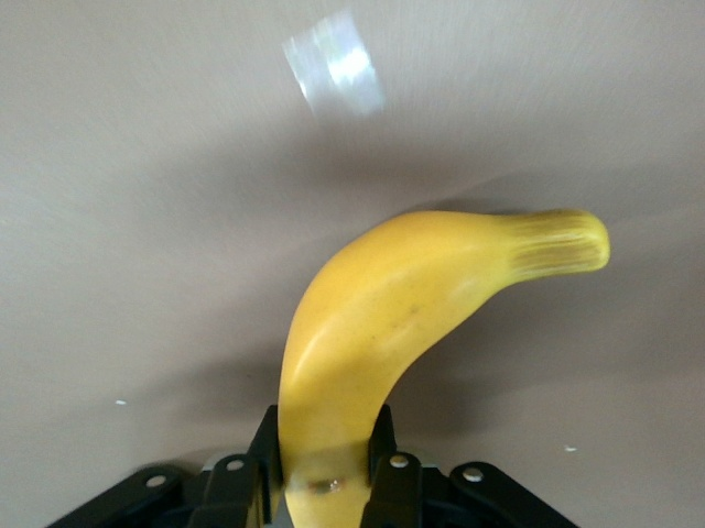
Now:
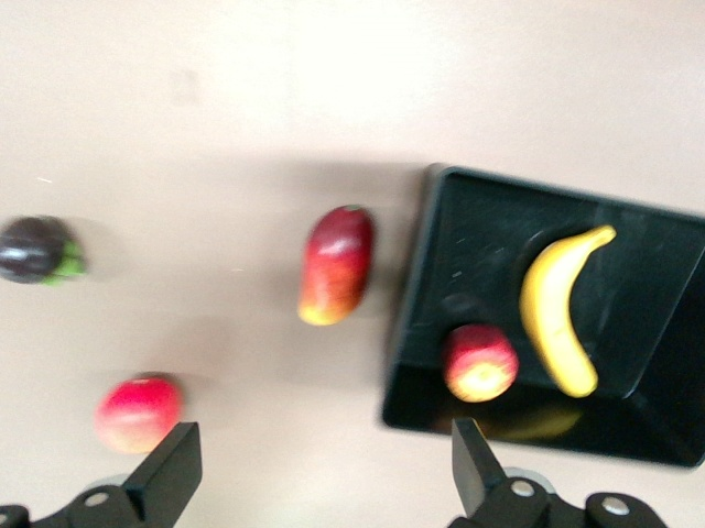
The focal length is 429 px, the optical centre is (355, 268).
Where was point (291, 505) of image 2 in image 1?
out of view
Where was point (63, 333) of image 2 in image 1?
out of view
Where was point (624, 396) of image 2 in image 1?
out of view
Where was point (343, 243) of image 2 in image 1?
out of view
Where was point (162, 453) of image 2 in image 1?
on the gripper
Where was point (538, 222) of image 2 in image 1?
out of view
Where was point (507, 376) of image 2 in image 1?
out of view
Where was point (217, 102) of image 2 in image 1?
[438, 69]
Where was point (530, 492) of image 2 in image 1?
on the gripper
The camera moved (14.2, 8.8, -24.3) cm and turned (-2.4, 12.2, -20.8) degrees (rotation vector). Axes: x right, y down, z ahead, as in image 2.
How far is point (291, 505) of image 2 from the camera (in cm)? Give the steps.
Match in image 1: out of view, so can't triangulate
Depth ≈ 55.9 cm
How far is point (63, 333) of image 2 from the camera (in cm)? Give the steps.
Match in image 1: out of view, so can't triangulate
Depth ≈ 46.2 cm
